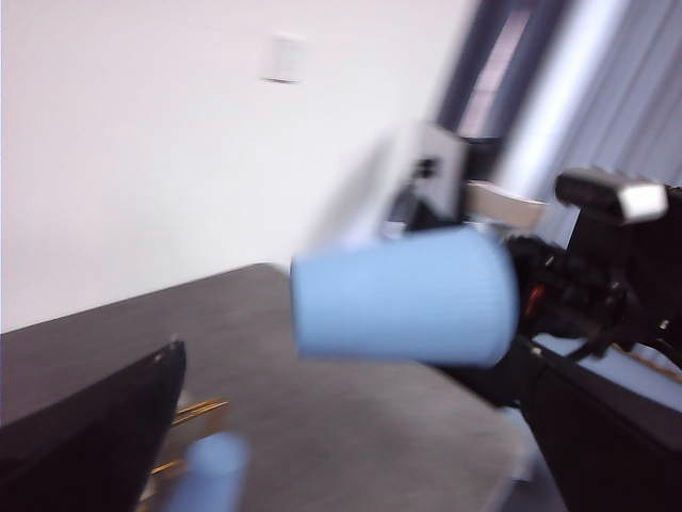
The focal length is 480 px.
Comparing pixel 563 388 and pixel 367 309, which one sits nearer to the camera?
pixel 563 388

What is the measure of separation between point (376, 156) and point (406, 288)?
1145mm

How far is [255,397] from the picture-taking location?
33.14 inches

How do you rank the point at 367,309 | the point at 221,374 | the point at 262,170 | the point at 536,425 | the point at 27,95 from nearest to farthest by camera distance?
the point at 536,425
the point at 367,309
the point at 27,95
the point at 221,374
the point at 262,170

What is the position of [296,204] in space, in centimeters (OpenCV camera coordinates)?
(-12.9, -13.0, 119.7)

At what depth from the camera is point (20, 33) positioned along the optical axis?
0.61 metres

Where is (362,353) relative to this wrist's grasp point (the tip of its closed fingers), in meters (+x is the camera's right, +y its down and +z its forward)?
(0.007, 0.024, 0.121)

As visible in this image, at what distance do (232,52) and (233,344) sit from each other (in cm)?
54.0

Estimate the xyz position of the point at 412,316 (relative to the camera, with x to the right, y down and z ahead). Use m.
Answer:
(0.033, 0.031, 0.248)

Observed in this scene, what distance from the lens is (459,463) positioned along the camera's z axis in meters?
0.83

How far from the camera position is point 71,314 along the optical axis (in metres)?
0.89

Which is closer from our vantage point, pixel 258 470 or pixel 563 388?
pixel 563 388

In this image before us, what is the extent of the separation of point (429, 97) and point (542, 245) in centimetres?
116.6

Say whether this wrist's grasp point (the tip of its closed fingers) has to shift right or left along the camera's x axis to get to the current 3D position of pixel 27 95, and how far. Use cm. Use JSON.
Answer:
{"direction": "left", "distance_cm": 43.4}

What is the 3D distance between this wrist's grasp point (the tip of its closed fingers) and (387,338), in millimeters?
120

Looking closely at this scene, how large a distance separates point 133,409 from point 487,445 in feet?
2.94

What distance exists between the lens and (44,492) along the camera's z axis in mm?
78

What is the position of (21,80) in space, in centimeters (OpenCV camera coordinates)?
(-43.2, -23.3, 63.9)

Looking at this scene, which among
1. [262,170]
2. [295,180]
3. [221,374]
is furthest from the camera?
[295,180]

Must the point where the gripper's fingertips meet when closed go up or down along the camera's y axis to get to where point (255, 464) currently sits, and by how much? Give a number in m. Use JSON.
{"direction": "down", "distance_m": 0.283}

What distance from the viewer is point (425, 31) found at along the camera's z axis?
4.075 feet

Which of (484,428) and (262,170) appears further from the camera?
(262,170)

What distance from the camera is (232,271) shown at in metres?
1.16

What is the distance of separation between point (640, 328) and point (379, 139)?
1085 mm

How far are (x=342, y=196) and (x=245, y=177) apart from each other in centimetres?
35.6

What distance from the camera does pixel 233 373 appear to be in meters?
0.88

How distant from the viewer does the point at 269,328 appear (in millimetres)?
1026
